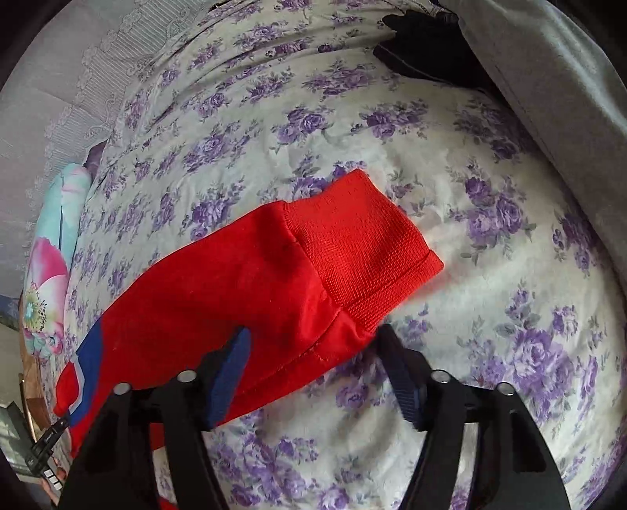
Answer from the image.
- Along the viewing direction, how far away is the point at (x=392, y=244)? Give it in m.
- 0.106m.
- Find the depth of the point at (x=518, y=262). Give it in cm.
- 9.2cm.
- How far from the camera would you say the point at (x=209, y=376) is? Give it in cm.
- 7.3cm.
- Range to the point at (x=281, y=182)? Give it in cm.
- 15.9cm.
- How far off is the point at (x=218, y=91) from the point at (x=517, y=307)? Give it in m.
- 0.358m.
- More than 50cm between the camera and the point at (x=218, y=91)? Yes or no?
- No.
